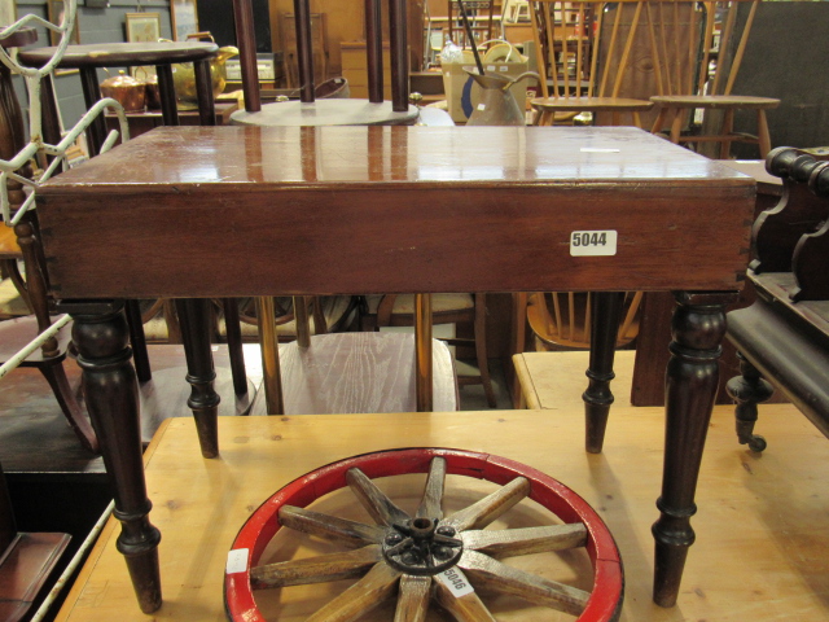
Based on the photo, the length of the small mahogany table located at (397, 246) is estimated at 58 cm.
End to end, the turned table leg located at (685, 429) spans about 27 cm.
